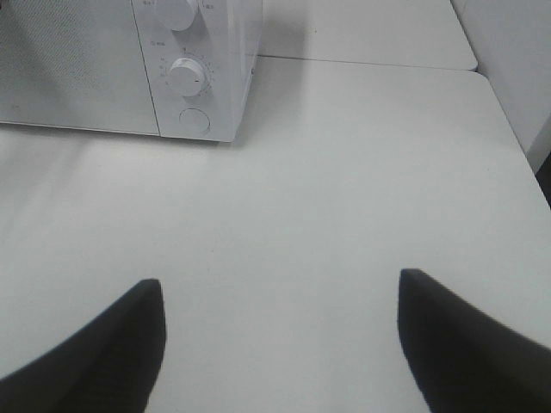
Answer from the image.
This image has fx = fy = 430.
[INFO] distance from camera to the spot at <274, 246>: 43.8 cm.
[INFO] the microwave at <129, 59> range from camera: 45.2 cm.
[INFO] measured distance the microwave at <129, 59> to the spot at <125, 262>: 20.9 cm.
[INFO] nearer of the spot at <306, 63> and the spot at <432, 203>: The spot at <432, 203>.
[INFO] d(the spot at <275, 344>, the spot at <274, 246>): 10.2 cm.
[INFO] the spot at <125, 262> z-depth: 42.1 cm.
